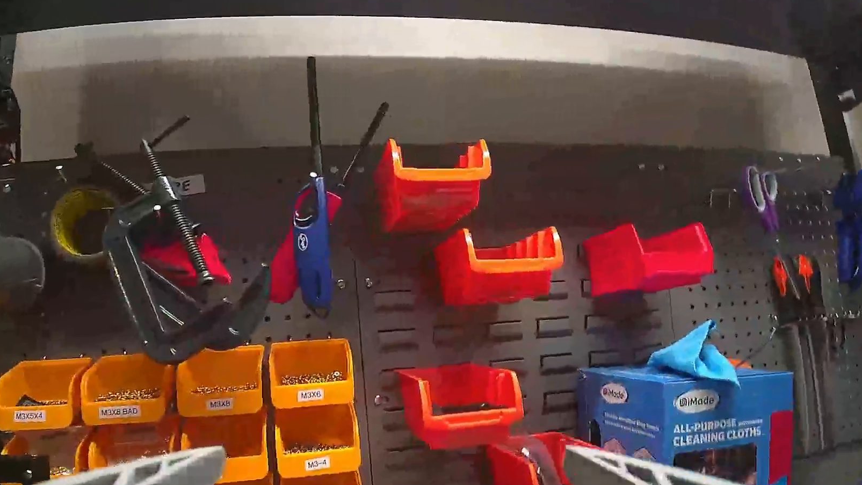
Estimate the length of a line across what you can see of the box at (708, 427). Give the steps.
True size ≈ 24.6 cm
Endpoints: (578, 413), (793, 437)
Size in pixels = √((793 - 578)² + (437 - 413)²) = 216 px
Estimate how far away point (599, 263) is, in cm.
68.5
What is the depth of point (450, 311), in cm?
68.9
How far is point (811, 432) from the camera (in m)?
0.760
